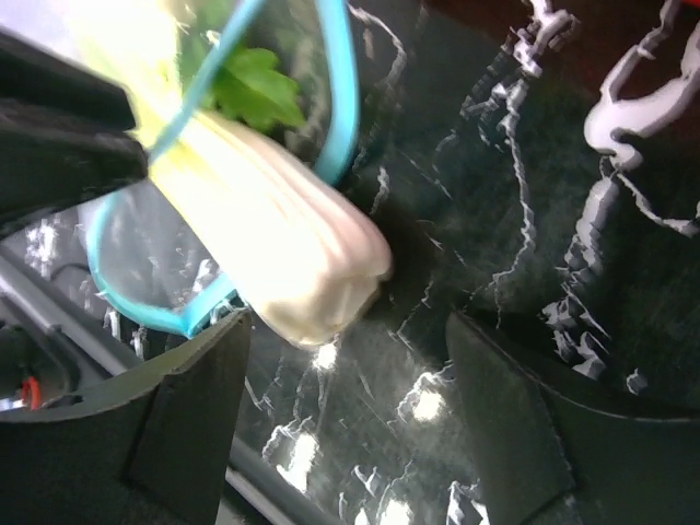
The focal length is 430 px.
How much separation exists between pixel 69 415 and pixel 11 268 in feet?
1.595

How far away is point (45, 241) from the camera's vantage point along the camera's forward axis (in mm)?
381

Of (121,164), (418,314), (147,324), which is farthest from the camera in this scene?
(147,324)

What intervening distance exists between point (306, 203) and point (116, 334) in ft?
0.772

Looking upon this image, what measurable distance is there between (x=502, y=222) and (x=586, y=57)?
0.054 m

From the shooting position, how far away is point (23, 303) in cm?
41.2

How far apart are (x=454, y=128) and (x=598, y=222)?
0.058 metres

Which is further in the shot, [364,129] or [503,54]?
[364,129]

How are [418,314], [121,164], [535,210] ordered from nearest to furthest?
1. [121,164]
2. [535,210]
3. [418,314]

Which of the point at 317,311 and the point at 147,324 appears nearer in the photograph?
the point at 317,311

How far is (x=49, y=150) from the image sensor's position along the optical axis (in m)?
0.093

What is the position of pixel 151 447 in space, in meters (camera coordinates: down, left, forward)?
(0.033, 0.037, 0.077)

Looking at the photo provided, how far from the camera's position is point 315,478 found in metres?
0.195

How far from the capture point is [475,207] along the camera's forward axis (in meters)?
0.148

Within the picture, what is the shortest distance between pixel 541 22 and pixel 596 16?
16 mm

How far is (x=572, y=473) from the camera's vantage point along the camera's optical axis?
0.068m

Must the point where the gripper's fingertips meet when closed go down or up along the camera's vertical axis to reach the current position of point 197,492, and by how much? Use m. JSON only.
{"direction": "down", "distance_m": 0.034}

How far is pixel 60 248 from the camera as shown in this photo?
362mm

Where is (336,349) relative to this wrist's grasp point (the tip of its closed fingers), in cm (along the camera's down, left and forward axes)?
(1.6, 0.6, 3.7)

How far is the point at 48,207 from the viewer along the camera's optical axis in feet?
0.337

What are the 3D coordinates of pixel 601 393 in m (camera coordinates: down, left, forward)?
(0.023, -0.046, 0.079)

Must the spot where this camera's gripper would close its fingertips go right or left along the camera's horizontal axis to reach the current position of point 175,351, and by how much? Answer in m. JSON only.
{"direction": "left", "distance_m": 0.043}

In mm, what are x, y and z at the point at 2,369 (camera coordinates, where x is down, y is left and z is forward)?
(87, 301, 362)

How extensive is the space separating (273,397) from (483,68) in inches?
6.65

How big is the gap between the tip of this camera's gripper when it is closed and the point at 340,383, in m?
0.047

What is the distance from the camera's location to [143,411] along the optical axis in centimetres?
7.4

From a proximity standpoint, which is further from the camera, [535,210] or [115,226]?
[115,226]
